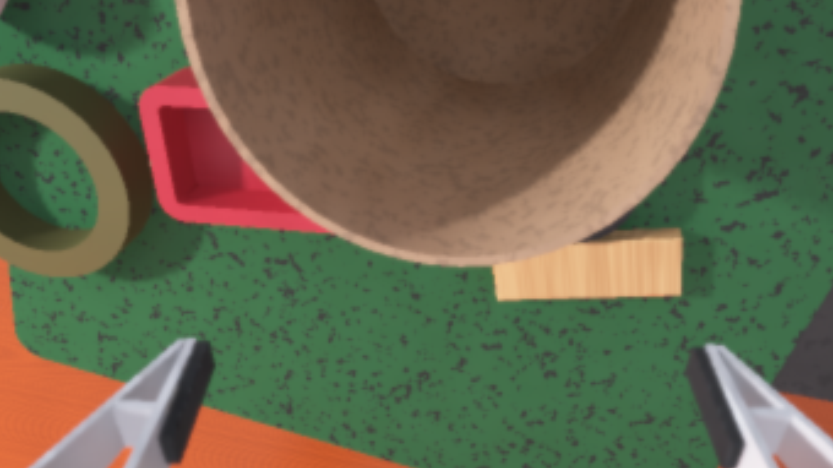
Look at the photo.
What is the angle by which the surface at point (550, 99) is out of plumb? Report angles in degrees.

3

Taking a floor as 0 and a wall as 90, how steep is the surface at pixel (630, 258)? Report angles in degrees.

0

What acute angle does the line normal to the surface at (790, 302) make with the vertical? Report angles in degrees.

0

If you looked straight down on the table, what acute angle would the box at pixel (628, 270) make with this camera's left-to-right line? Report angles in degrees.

9

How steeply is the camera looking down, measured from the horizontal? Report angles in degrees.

59

